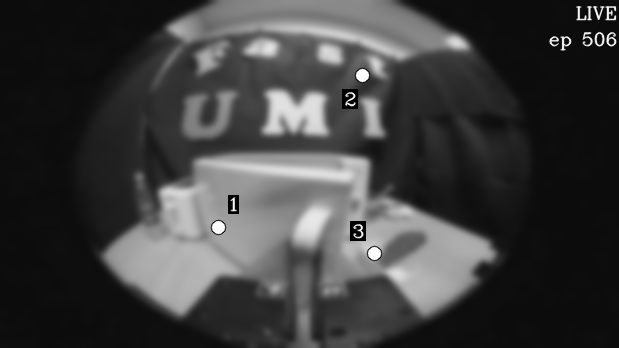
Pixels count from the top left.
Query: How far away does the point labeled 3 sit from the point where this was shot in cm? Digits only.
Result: 29.2
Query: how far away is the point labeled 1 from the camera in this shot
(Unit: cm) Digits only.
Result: 23.6
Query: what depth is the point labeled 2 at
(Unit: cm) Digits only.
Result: 73.3
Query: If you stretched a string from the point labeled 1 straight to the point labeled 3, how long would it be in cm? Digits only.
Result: 33.8
